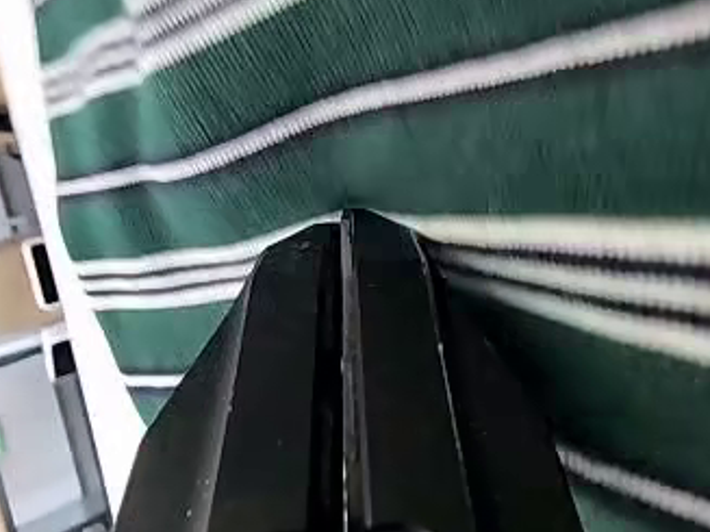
(1) Determine whether point x=207, y=107 or point x=511, y=428 is closer to the camera.
A: point x=207, y=107
B: point x=511, y=428
Solution: B
(2) In terms of distance to the camera, which is greater: point x=552, y=57 or point x=300, y=116?
A: point x=552, y=57
B: point x=300, y=116
Solution: B
(3) How much extra depth does point x=307, y=64 have over point x=257, y=398?
A: 44 mm
B: 29 mm
Solution: B
(4) i need the depth for point x=552, y=96
A: 209 mm
B: 71 mm
C: 121 mm
D: 41 mm
Solution: B
(5) How long would a straight line from point x=511, y=428 to point x=300, y=116 be?
A: 31 mm
B: 56 mm
Solution: B
(6) What distance separates point x=307, y=64 from point x=552, y=57?
A: 74 mm
B: 35 mm
Solution: B
